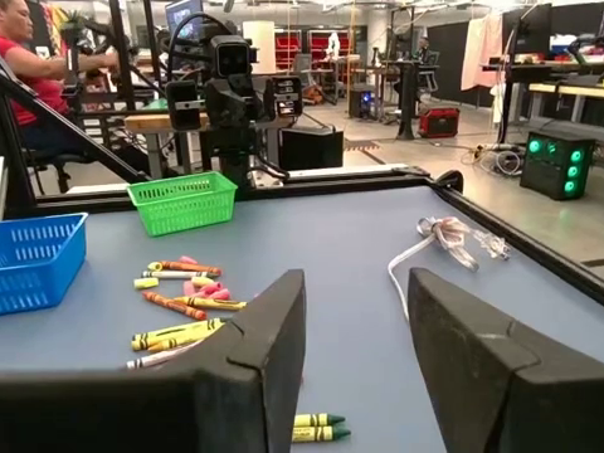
A robot ignoring depth compares the image sizes of the yellow-green crayon at x=316, y=433 and the yellow crayon at x=196, y=302. Would it overestimate or underestimate the true size of the yellow crayon at x=196, y=302 relative to the yellow-green crayon at x=316, y=433?
Underestimate
A hand sweeping in sideways from the right side of the frame would come level with which one first, the yellow crayon at x=196, y=302 or the yellow-green crayon at x=316, y=433?
The yellow-green crayon
Is there more horizontal room between the blue tray at x=9, y=272 and the left edge of the photo than between it and the right edge?
No
Assuming the yellow crayon at x=196, y=302 and the yellow-green crayon at x=316, y=433 were identical in real size, which would cover more pixels, the yellow crayon at x=196, y=302 or the yellow-green crayon at x=316, y=433?
The yellow-green crayon
Viewing this photo on a small screen that starts at the top and scrolls down, which of the yellow-green crayon at x=316, y=433 or the yellow crayon at x=196, y=302 comes into view last?
The yellow-green crayon
If the gripper's shell got scuffed by the yellow crayon at x=196, y=302, which side, right or left in the camera's view, would the scuff least likely be on?
Right
